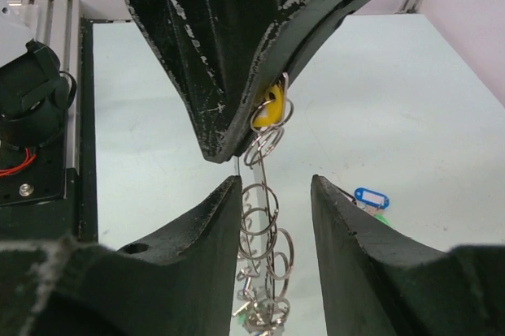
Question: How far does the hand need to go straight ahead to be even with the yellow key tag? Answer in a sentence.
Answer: Only counting the approach direction, the yellow key tag is forward of the fingertip plane by 0.8 cm.

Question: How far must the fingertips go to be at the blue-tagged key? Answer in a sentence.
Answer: Measured at the fingertips, my distance to the blue-tagged key is 36.0 cm.

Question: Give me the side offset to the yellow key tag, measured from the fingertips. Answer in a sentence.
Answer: The sideways correction needed to align the end effector with the yellow key tag is 0.3 cm to the left.

